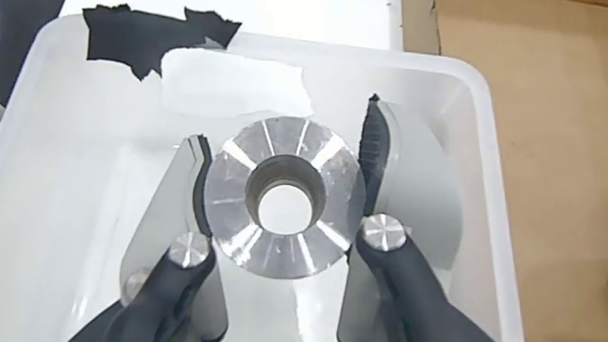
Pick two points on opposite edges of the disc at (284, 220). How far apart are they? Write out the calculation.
Physical span ≈ 4.2 cm
Edge pixels: (284, 116), (284, 278)
Span in the image = 278 - 116 = 162 px
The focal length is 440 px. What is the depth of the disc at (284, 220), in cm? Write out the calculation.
Distance = focal length * physical span / span in the image = 440 * 4.2 / 162 = 11.4 cm
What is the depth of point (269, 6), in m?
0.333
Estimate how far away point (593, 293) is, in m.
0.247
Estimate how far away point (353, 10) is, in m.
0.341
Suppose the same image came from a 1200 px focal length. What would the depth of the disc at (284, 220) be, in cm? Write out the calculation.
Distance = focal length * physical span / span in the image = 1200 * 4.2 / 162 = 31.1 cm
